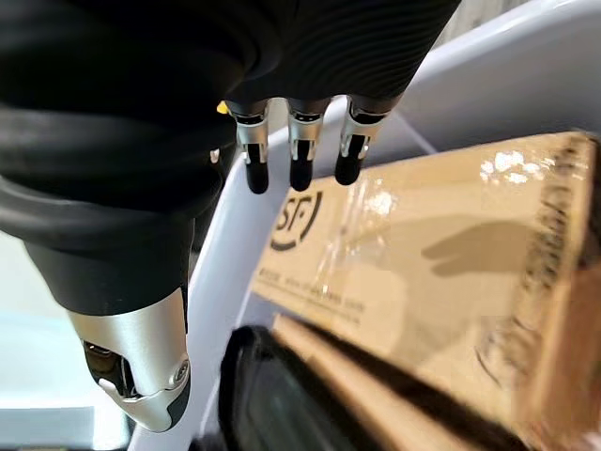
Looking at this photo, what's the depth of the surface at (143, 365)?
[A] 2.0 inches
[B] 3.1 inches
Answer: B
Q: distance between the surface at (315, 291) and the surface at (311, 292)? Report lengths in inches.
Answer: 0.2 inches
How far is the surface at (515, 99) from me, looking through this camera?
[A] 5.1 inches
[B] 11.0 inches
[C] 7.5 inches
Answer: C
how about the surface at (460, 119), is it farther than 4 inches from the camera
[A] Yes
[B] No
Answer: A
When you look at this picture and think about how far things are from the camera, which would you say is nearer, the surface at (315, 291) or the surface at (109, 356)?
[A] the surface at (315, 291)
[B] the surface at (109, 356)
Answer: B
